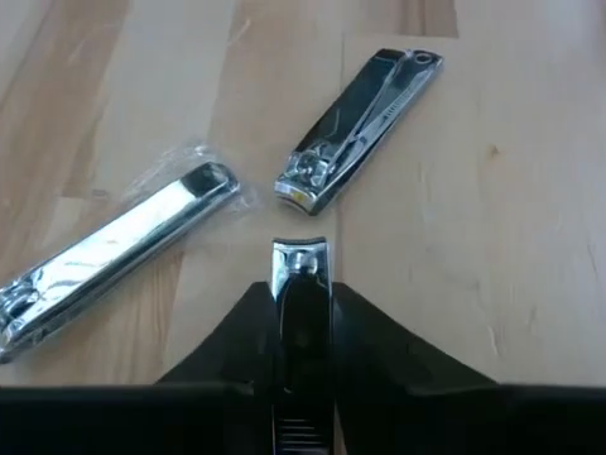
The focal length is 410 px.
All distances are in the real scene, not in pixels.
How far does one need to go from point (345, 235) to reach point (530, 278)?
0.166 ft

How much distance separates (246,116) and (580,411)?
4.64 inches

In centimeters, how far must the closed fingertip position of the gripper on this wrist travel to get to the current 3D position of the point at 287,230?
2.1

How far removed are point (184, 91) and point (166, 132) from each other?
18mm

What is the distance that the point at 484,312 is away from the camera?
0.361 ft

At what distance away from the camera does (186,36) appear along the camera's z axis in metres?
0.15

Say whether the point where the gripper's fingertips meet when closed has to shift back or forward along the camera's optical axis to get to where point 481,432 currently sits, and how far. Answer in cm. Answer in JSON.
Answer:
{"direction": "back", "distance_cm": 6.9}

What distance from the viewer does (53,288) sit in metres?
0.10

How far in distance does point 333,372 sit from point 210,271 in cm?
4.4

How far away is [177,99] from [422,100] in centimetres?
8.2

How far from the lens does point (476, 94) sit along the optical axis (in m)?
0.14

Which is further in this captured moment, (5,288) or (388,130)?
(388,130)

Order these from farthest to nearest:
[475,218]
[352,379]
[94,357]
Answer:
[475,218], [94,357], [352,379]

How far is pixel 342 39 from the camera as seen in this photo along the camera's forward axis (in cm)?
15.1

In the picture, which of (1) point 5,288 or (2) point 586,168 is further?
(2) point 586,168

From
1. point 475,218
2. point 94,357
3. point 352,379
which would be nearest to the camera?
point 352,379

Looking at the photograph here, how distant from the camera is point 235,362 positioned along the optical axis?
63mm

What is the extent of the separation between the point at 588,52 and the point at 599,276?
0.278 ft

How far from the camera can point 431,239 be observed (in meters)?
0.12

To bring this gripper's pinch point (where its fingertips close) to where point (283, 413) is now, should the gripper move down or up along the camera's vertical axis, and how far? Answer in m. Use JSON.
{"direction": "down", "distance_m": 0.020}

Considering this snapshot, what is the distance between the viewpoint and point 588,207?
125mm

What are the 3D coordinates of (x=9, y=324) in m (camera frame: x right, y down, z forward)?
(-0.074, 0.024, 0.096)

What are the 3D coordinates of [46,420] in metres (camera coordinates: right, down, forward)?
(-0.022, 0.016, 0.032)

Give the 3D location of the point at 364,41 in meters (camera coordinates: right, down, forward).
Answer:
(0.022, -0.067, 0.151)

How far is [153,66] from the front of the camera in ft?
0.46

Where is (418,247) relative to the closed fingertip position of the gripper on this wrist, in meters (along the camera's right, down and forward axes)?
(0.032, -0.015, 0.007)
